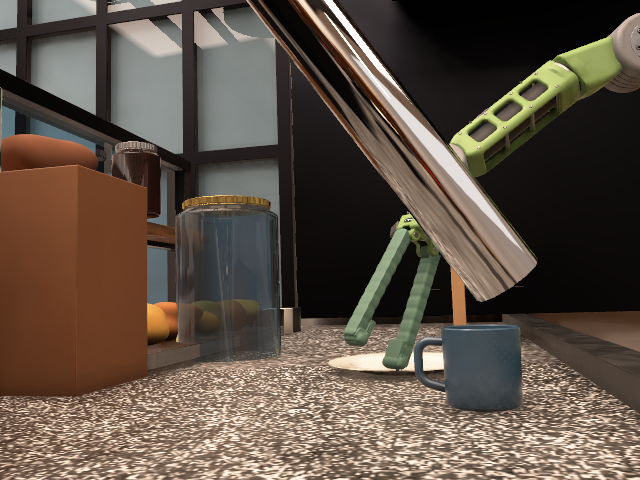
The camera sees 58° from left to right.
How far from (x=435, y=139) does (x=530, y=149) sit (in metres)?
2.036

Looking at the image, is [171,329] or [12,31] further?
[12,31]

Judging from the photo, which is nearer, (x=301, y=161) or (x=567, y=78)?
(x=567, y=78)

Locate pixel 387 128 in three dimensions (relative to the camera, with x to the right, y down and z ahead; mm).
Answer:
(39, -65, 333)

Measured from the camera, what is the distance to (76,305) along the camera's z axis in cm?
83.8

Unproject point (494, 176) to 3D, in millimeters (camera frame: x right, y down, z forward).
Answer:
(678, -247, 2232)

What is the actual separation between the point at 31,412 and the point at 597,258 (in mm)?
1979

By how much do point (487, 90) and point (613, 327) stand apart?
1061 millimetres

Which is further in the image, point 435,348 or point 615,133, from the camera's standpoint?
point 615,133

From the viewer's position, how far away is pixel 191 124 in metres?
2.707

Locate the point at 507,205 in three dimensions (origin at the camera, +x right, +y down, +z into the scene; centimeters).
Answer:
(72.2, -13.3, 221.2)

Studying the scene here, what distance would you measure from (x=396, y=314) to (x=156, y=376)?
1.389m

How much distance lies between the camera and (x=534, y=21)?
2.248 m

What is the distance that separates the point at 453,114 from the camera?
228.9 cm

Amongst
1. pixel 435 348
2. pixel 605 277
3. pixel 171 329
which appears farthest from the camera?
pixel 605 277

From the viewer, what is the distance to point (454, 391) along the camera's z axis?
0.651 m

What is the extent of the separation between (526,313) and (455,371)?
1.642 meters

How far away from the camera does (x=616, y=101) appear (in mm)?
2154

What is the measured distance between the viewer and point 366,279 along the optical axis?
2.312m

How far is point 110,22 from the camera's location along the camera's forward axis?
2.857 m

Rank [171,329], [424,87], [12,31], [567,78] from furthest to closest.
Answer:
1. [12,31]
2. [424,87]
3. [171,329]
4. [567,78]

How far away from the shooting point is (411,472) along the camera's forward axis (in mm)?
430

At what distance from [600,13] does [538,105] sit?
1.581 meters
